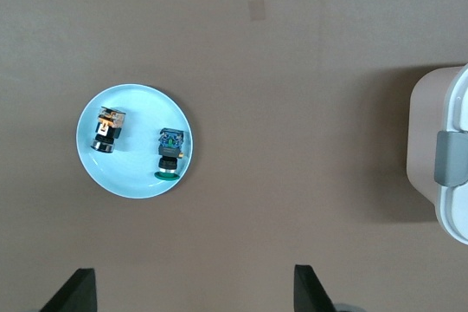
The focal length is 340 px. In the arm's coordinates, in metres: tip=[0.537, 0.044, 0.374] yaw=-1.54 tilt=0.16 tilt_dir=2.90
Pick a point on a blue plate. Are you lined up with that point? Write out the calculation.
Blue plate: pixel (135, 163)
Where the gripper would land: (222, 127)
Gap right in the picture ≈ -0.142 m
Gap up in the picture ≈ -0.057 m
Picture right, in the arm's axes = (cos(yaw), sin(yaw)) = (cos(-1.54), sin(-1.54)) = (0.031, -1.000)
Picture up, in the arm's axes = (-sin(yaw), cos(yaw)) = (1.000, 0.031)
Move = gap right * picture right + gap up * picture up = -0.142 * (0.031, -1.000) + (-0.057) * (1.000, 0.031) = (-0.061, 0.140) m
New position = tip + move = (0.537, 0.044) + (-0.061, 0.140) = (0.476, 0.184) m
Length of the move = sqrt((-0.061)^2 + 0.140^2) = 0.153 m
Lined up (within 0.02 m)? 0.153 >= 0.02, so no
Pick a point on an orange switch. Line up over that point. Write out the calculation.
Orange switch: pixel (109, 131)
Where the gripper would land: (222, 127)
Gap right in the picture ≈ -0.167 m
Gap up in the picture ≈ 0.003 m
Picture right, in the arm's axes = (cos(yaw), sin(yaw)) = (cos(-1.54), sin(-1.54)) = (0.031, -1.000)
Picture up, in the arm's axes = (-sin(yaw), cos(yaw)) = (1.000, 0.031)
Move = gap right * picture right + gap up * picture up = -0.167 * (0.031, -1.000) + 0.003 * (1.000, 0.031) = (-0.002, 0.167) m
New position = tip + move = (0.537, 0.044) + (-0.002, 0.167) = (0.535, 0.211) m
Length of the move = sqrt((-0.002)^2 + 0.167^2) = 0.167 m
Lined up to begin with (within 0.02 m)? 0.167 >= 0.02, so no
